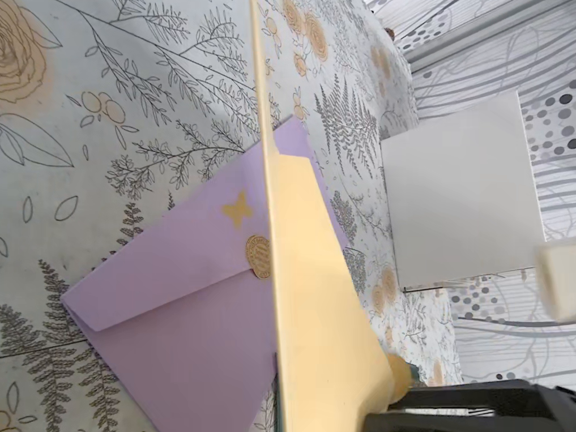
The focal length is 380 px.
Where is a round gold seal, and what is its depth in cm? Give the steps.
Position in the image: (258, 248)
Endpoints: (257, 235), (257, 277)
Apparent span = 277 - 235 = 42 px
Physical span ≈ 2.5 cm
Distance = focal length · physical span / apparent span = 380 · 2.5 / 42 = 22.6 cm
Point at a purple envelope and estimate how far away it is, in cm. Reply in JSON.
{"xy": [171, 309], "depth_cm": 17.7}
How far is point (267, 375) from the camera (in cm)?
22.7
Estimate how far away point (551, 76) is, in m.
0.611
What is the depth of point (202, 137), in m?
0.210
